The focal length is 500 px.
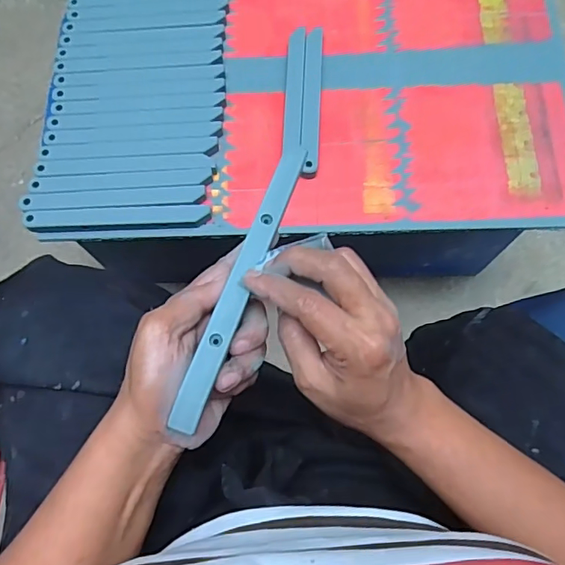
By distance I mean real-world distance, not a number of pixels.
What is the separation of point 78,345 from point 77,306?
0.031 metres

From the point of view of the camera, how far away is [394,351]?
27.5 centimetres

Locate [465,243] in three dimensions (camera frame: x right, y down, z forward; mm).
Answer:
(250, -54, 677)

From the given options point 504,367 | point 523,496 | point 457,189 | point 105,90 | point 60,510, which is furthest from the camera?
point 105,90

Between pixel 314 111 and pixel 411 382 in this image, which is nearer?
pixel 411 382

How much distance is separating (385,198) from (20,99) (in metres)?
0.799

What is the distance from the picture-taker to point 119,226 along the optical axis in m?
0.544

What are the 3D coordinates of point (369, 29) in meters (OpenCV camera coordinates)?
(0.108, -0.313, 0.615)

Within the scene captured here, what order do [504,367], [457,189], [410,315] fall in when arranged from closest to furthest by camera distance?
1. [504,367]
2. [457,189]
3. [410,315]

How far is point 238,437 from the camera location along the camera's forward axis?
416 mm

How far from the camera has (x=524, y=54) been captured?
1.959 ft

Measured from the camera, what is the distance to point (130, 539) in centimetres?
27.8

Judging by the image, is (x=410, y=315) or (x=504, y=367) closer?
(x=504, y=367)

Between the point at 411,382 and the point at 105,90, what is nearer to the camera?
the point at 411,382

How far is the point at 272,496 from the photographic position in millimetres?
292

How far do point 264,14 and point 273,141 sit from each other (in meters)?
0.189

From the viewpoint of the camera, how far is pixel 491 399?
0.409 meters

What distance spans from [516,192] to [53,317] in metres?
0.472

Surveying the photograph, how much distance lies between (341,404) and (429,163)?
14.05 inches

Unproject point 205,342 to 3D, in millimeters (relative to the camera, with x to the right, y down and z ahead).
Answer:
(-43, 34, 278)

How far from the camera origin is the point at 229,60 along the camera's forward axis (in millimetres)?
610

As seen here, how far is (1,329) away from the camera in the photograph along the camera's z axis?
35.4 cm

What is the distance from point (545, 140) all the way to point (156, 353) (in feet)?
1.658
